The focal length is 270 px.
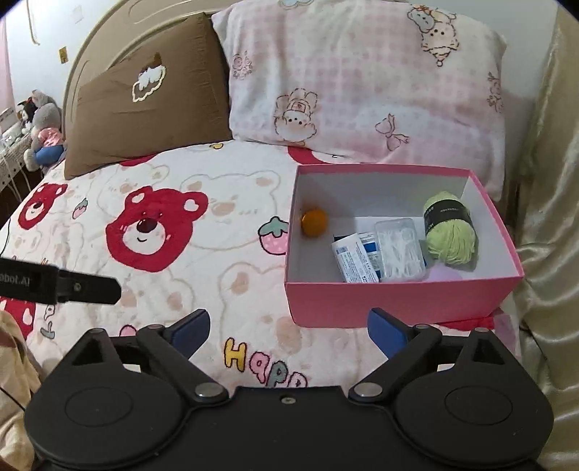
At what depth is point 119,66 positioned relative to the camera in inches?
22.67

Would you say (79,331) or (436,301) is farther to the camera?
(79,331)

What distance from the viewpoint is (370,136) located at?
0.482m

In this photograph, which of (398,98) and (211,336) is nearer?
(211,336)

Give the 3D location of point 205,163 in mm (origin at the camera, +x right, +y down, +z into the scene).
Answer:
(-193, -205, 586)

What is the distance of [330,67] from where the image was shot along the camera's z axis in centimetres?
44.4

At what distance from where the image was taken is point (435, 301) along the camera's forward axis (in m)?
0.265

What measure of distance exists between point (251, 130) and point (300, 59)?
0.675 ft

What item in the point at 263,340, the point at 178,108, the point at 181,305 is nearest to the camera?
the point at 263,340

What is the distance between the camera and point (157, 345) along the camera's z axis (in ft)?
0.243

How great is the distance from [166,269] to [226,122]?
405mm

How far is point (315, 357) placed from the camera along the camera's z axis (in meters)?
0.308

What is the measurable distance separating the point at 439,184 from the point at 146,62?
0.766 metres

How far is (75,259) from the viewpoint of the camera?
44.5 centimetres

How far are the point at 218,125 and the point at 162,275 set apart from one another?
16.07 inches

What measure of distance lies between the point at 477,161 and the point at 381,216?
0.237 meters

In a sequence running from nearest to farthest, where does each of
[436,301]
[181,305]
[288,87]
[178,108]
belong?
1. [436,301]
2. [181,305]
3. [288,87]
4. [178,108]

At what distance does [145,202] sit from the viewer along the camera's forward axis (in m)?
0.532

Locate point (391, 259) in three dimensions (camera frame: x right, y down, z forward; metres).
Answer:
(0.135, 0.011, 0.332)

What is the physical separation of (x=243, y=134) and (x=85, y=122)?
575 millimetres

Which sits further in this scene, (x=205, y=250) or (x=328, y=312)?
(x=205, y=250)

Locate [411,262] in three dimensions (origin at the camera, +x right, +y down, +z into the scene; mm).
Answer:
(161, 15, 324)

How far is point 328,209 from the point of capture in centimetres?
44.0
